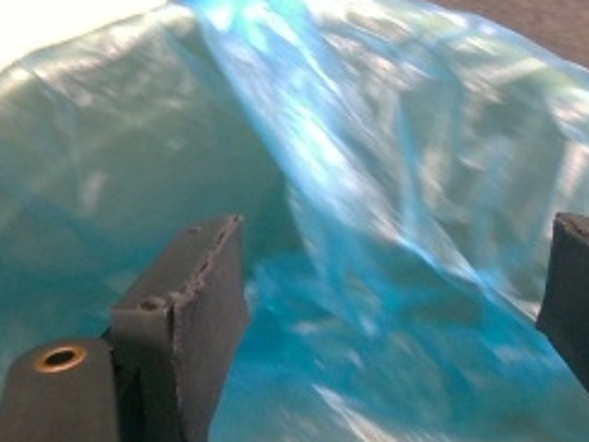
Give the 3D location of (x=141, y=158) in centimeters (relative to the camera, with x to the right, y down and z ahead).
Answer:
(-4.8, -2.0, 17.3)

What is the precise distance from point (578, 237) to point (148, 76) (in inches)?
4.93

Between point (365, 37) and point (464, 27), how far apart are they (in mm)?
30

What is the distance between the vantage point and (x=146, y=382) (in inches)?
2.81

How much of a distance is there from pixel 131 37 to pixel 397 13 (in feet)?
0.252

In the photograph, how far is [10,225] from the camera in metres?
0.160

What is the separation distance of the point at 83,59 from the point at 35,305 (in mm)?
79

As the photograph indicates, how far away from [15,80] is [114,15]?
12.16 inches

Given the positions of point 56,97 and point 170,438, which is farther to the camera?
point 56,97

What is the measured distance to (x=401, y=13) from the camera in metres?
0.153

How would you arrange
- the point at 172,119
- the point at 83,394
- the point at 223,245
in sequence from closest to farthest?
the point at 83,394
the point at 223,245
the point at 172,119

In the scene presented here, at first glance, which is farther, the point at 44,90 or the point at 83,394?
the point at 44,90

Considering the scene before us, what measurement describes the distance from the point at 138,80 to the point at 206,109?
2.2 cm

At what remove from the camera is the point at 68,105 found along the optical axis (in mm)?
153

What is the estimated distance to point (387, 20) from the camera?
0.154 m

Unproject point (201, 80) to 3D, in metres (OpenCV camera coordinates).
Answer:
(-0.028, -0.043, 0.164)

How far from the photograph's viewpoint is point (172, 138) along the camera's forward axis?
0.568ft

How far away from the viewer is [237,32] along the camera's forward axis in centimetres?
15.5

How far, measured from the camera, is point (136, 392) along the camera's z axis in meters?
0.070

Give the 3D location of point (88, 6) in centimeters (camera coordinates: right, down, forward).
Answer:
(-16.0, -16.8, 42.3)

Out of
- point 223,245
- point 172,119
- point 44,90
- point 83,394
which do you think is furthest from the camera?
point 172,119

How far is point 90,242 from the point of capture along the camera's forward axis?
17.9 cm

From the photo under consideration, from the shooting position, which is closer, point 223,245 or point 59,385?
point 59,385
